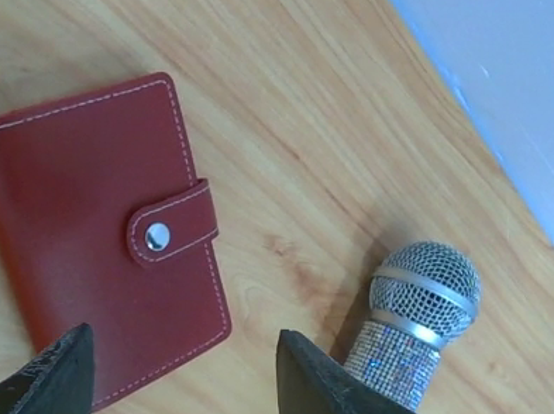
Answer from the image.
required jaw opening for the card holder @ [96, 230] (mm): 76
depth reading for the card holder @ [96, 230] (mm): 204
